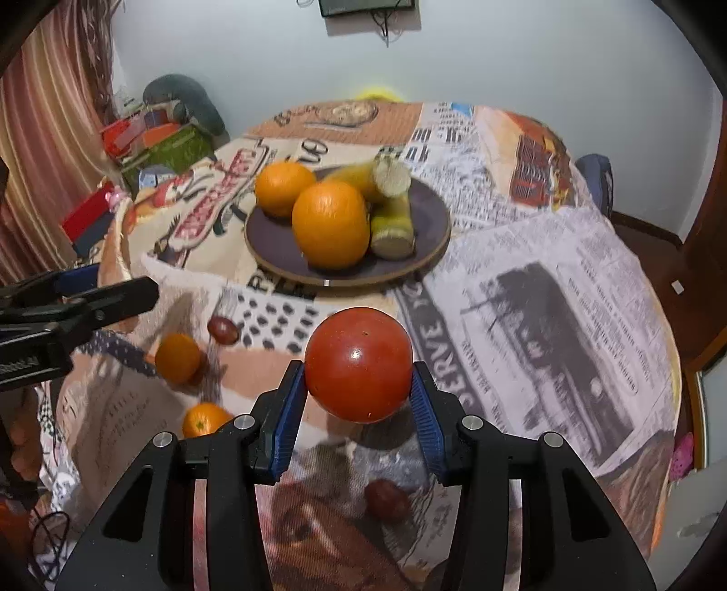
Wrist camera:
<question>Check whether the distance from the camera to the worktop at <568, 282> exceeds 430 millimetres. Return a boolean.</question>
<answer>false</answer>
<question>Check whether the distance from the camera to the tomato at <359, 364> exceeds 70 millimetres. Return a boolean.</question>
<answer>true</answer>
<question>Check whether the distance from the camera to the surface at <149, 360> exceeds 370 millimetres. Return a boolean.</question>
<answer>false</answer>
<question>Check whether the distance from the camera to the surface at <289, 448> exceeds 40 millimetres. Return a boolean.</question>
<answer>true</answer>
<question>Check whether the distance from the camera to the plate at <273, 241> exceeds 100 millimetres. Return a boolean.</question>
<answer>true</answer>
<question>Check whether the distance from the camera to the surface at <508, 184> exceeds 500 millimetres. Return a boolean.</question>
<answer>false</answer>
